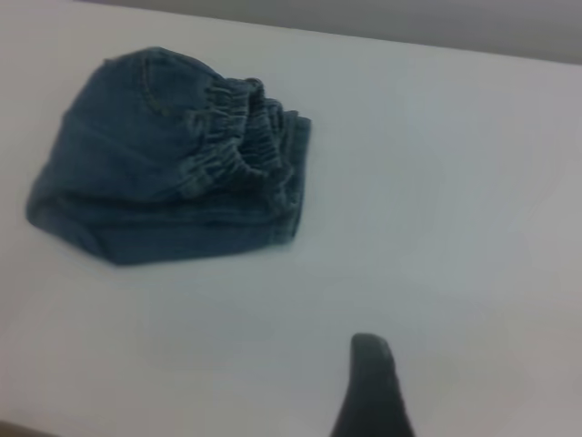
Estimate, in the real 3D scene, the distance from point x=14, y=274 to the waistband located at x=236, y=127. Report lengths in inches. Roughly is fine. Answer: ~10 inches
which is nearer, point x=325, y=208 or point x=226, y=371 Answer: Point x=226, y=371
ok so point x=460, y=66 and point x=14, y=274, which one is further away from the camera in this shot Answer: Point x=460, y=66
